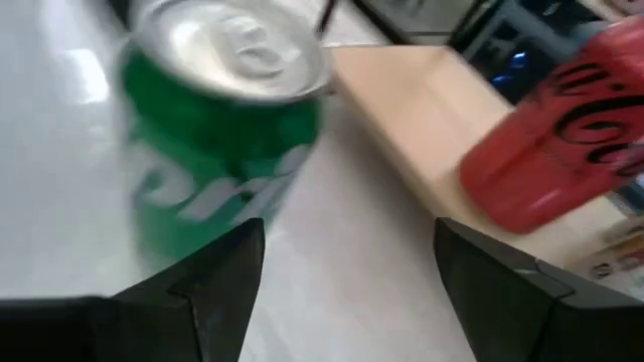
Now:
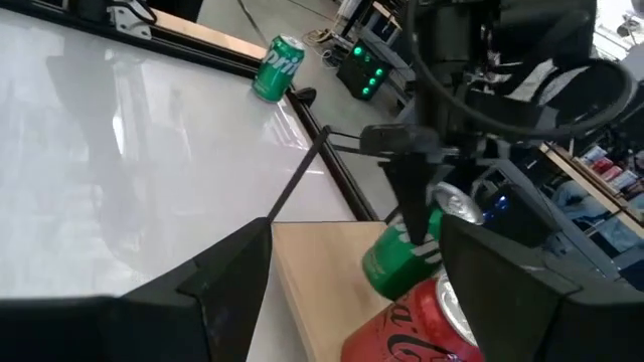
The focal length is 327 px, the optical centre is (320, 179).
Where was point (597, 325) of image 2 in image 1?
on the gripper
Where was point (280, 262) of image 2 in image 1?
[348, 91]
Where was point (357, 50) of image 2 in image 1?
out of view
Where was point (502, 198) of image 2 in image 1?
[518, 55]
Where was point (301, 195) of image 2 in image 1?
[335, 37]
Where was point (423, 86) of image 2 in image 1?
out of view
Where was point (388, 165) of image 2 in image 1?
out of view
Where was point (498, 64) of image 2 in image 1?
out of view
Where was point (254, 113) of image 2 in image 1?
out of view
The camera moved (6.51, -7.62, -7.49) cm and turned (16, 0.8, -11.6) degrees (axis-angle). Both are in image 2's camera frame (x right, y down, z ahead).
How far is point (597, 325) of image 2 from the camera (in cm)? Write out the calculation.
Match in image 1: it moves with the camera, so can't triangulate
Depth ≈ 5.2 cm
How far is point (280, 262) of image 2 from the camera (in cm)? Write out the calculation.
Match in image 1: (348, 91)
Lens distortion: small
With the camera's turn undone = (348, 91) rotated by (-16, -0.8, 11.6) degrees = (350, 190)
Parallax in y = 190 - 262 = -72 px
Pixels from centre = 190 - 179 = 11 px
Depth = (focal length * move down - pixels from centre * move ahead) / parallax = (327 * (-7.62) - 11 * (-7.49)) / (-72) = (-2491.74 - (-82.39)) / (-72) = -2409.35 / (-72) = 33.5 cm
